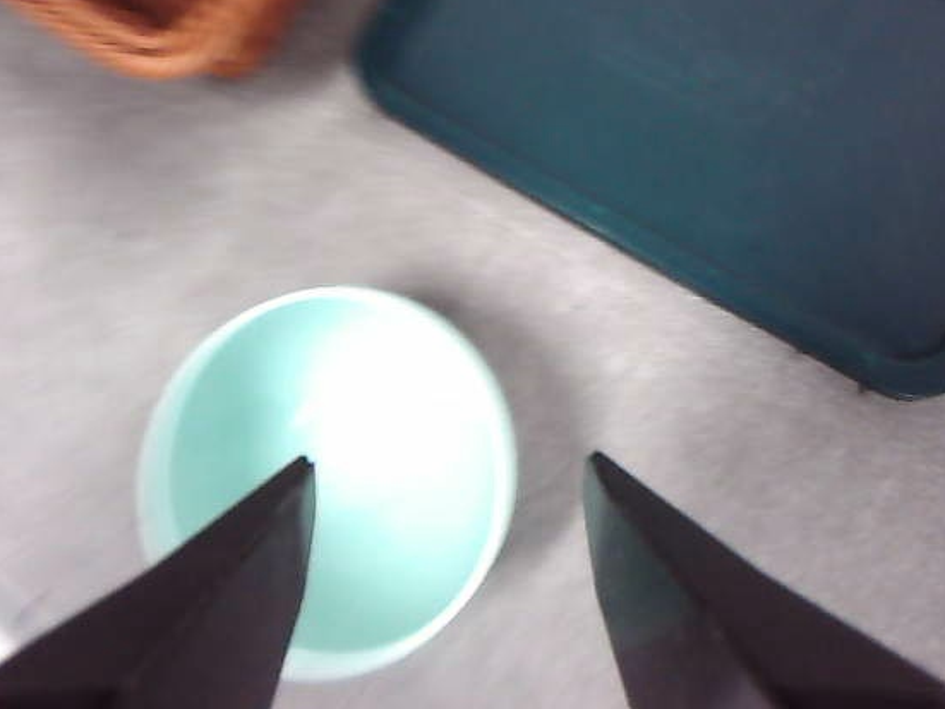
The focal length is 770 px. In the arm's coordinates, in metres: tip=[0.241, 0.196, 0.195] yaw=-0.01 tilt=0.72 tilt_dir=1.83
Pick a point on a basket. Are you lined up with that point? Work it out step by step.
Basket: at (151, 6)
Going straight down, the gripper lands at: (550, 520)
Offset right in the picture ≈ -0.174 m
Offset up in the picture ≈ 0.226 m
Picture right, in the arm's axes = (cos(yaw), sin(yaw)) = (cos(-0.01), sin(-0.01)) = (1.000, -0.010)
Picture up, in the arm's axes = (-sin(yaw), cos(yaw)) = (0.010, 1.000)
Move = offset right × picture right + offset up × picture up = -0.174 × (1.000, -0.010) + 0.226 × (0.010, 1.000) = (-0.172, 0.228) m
New position = tip + move = (0.241, 0.196) + (-0.172, 0.228) = (0.069, 0.424) m
Distance to move = √((-0.172)² + 0.228²) = 0.286 m
Lined up (within 0.02 m)? 0.286 ≥ 0.02, so no
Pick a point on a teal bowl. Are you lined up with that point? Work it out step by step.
Teal bowl: at (357, 381)
Going straight down, the gripper lands at: (550, 520)
Offset right in the picture ≈ -0.075 m
Offset up in the picture ≈ 0.052 m
Picture right, in the arm's axes = (cos(yaw), sin(yaw)) = (cos(-0.01), sin(-0.01)) = (1.000, -0.010)
Picture up, in the arm's axes = (-sin(yaw), cos(yaw)) = (0.010, 1.000)
Move = offset right × picture right + offset up × picture up = -0.075 × (1.000, -0.010) + 0.052 × (0.010, 1.000) = (-0.074, 0.053) m
New position = tip + move = (0.241, 0.196) + (-0.074, 0.053) = (0.167, 0.249) m
Distance to move = √((-0.074)² + 0.053²) = 0.091 m
Lined up (within 0.02 m)? 0.091 ≥ 0.02, so no
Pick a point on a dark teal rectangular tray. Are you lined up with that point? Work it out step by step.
Dark teal rectangular tray: at (724, 74)
Going straight down, the gripper lands at: (550, 520)
Offset right in the picture ≈ 0.074 m
Offset up in the picture ≈ 0.170 m
Picture right, in the arm's axes = (cos(yaw), sin(yaw)) = (cos(-0.01), sin(-0.01)) = (1.000, -0.010)
Picture up, in the arm's axes = (-sin(yaw), cos(yaw)) = (0.010, 1.000)
Move = offset right × picture right + offset up × picture up = 0.074 × (1.000, -0.010) + 0.170 × (0.010, 1.000) = (0.076, 0.169) m
New position = tip + move = (0.241, 0.196) + (0.076, 0.169) = (0.317, 0.365) m
Distance to move = √(0.076² + 0.169²) = 0.185 m
Lined up (within 0.02 m)? 0.185 ≥ 0.02, so no
